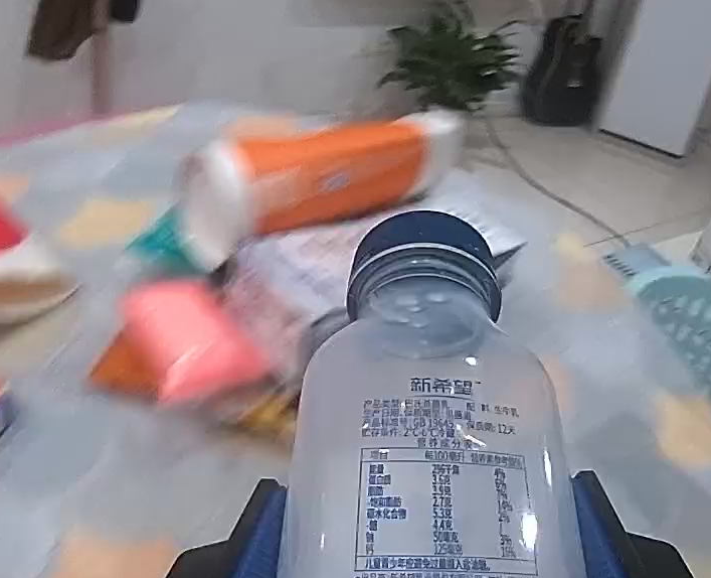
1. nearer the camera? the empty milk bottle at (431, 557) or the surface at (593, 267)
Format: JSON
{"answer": "empty milk bottle at (431, 557)"}
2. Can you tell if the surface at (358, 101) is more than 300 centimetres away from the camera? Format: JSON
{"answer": false}
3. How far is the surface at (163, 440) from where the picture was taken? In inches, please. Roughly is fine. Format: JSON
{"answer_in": 9}
